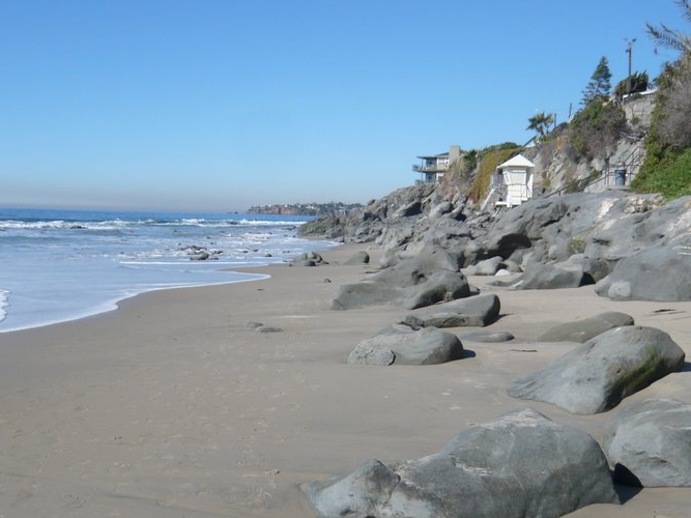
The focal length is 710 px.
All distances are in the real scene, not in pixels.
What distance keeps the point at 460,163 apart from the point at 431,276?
5854cm

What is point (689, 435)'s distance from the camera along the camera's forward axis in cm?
459

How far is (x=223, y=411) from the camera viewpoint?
21.7 ft

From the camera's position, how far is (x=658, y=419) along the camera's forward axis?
4.80 meters

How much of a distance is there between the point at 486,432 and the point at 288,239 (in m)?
51.7

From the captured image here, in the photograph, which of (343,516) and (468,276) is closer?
(343,516)

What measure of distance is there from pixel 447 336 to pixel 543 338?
1519 millimetres

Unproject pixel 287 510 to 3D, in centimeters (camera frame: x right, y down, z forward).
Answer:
(-36, 153, 445)

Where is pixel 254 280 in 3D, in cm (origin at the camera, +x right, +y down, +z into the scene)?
(-283, 65, 2202)

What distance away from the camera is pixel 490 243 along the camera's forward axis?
23191mm

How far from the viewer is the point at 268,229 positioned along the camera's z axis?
3105 inches

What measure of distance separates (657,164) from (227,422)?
2358 cm

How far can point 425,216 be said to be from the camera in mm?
57650

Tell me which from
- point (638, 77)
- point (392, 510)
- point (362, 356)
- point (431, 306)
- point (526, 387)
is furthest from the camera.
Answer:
point (638, 77)

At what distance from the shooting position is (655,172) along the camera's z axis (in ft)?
74.7

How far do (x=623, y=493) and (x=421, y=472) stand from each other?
50.7 inches

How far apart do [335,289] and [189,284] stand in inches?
185

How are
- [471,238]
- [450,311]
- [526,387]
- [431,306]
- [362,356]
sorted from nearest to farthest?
[526,387], [362,356], [450,311], [431,306], [471,238]

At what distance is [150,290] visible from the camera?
1848 cm

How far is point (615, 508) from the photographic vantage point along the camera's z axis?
426cm

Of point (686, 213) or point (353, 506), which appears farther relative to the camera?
point (686, 213)

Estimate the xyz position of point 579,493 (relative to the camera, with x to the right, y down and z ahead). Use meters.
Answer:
(1.30, 1.30, 4.23)
